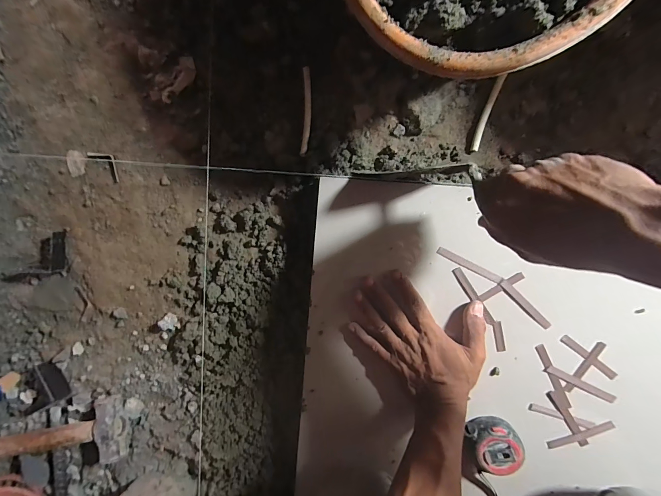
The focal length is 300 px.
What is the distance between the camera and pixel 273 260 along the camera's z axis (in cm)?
45.8

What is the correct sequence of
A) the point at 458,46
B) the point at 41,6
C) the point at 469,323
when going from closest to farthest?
the point at 458,46 → the point at 469,323 → the point at 41,6

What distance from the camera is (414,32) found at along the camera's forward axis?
0.247 meters

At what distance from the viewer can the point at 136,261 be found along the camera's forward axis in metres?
0.498

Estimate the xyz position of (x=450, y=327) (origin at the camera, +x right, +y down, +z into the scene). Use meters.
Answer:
(0.154, 0.101, 0.386)

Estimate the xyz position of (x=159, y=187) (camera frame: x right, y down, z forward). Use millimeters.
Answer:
(-275, -97, 485)

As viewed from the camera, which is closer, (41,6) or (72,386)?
(41,6)

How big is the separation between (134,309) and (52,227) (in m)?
0.202

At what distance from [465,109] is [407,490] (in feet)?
1.471

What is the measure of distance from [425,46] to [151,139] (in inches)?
16.79

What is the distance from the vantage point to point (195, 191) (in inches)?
18.79

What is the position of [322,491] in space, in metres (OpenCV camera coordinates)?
(-0.011, 0.316, 0.392)

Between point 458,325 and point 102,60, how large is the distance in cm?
64.2

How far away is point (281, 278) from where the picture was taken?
0.458 meters

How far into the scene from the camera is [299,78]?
0.430 metres

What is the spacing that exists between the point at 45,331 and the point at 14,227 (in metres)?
0.189

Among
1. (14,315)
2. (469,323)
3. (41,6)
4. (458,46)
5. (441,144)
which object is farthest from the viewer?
(14,315)

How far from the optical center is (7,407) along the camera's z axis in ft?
1.793

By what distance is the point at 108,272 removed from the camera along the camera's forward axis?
0.507m

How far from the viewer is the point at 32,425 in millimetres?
543

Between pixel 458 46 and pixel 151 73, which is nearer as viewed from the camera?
pixel 458 46

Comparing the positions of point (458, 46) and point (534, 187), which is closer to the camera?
point (534, 187)

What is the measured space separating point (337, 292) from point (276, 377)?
0.189 meters
